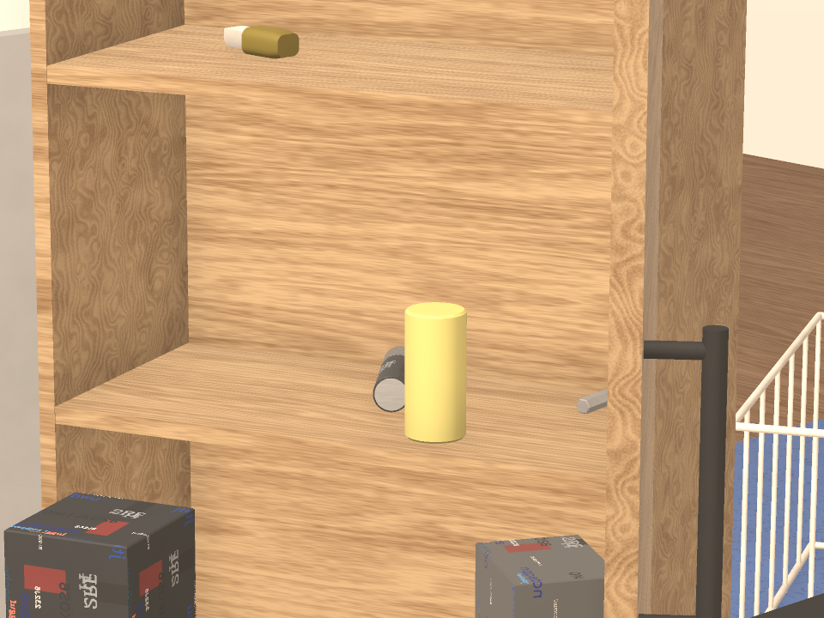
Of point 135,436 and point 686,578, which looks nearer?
point 686,578

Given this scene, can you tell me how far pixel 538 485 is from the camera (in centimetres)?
177.7

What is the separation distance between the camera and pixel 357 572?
6.635 ft

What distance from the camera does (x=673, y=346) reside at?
1400 mm

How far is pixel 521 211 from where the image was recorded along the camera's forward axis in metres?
1.925

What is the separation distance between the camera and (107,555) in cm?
163.0

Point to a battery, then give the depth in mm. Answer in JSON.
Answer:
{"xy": [391, 381], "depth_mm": 1877}

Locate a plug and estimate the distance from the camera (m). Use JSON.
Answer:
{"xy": [263, 40], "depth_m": 1.867}

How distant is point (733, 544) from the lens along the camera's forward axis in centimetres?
232.0

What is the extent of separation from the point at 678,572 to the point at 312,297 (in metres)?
0.303

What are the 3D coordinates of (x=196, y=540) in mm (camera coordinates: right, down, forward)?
(-134, 144, 2065)

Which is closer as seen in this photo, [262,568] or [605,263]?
[605,263]

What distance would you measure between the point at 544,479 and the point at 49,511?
0.271m

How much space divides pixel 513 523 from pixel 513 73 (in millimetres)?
295

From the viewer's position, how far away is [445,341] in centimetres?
180.5

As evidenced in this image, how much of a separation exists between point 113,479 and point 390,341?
0.600 feet

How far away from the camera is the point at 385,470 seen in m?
1.999

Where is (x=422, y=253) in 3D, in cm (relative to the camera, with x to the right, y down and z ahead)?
(0.6, -3.3, 195.7)

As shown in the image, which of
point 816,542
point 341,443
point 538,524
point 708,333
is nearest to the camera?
point 708,333
